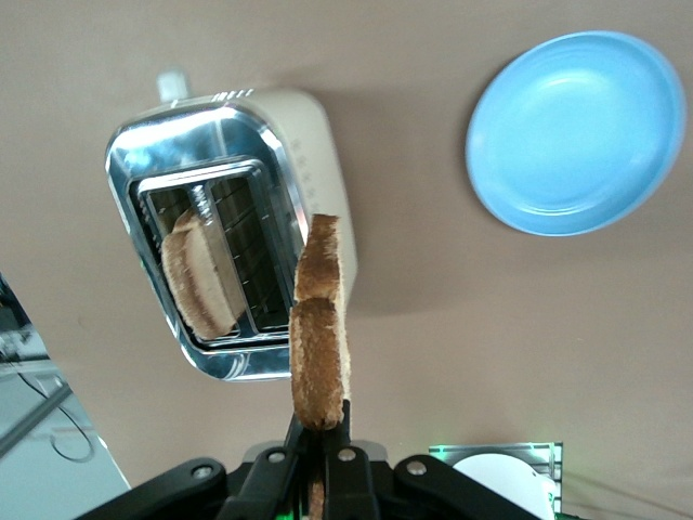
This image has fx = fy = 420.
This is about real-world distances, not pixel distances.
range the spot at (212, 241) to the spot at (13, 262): 46.4 centimetres
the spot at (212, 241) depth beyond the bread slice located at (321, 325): 19.5 centimetres
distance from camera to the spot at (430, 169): 47.2 centimetres
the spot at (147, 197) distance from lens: 33.4 centimetres
